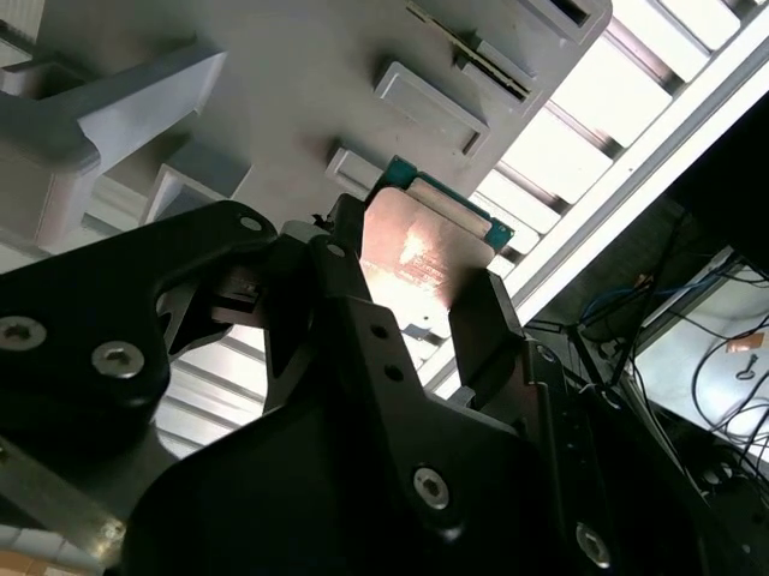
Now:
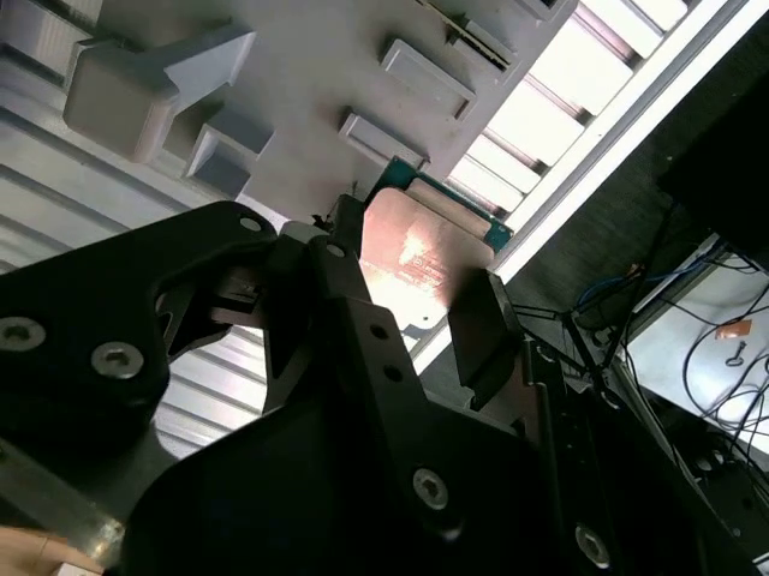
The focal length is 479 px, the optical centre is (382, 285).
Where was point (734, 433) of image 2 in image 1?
[744, 447]
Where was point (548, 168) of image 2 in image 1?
[569, 204]
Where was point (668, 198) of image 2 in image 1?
[679, 208]
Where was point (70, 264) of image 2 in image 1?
on the gripper
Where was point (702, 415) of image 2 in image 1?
[711, 429]
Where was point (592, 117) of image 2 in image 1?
[622, 148]
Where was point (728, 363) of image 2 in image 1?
[739, 376]
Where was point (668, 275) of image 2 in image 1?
[679, 289]
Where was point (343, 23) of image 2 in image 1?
[329, 42]
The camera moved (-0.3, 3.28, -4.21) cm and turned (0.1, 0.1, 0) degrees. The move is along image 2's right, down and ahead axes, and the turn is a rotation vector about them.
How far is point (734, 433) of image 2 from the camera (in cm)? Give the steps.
In image 1: (744, 447)
Lens distortion: small
With the camera's turn undone = (744, 447) rotated by (-0.1, -0.1, 0) degrees = (743, 448)
Parallax in y = 448 - 433 = 15 px
Pixels from centre = 448 - 285 = 163 px
Depth = (focal length × move down - pixels from centre × move ahead) / parallax = (479 × 3.28 - 163 × (-4.21)) / 15 = (1571.12 - (-686.23)) / 15 = 2257.35 / 15 = 150.5 cm
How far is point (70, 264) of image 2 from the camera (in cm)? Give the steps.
In image 1: it moves with the camera, so can't triangulate
Estimated depth ≈ 7.4 cm
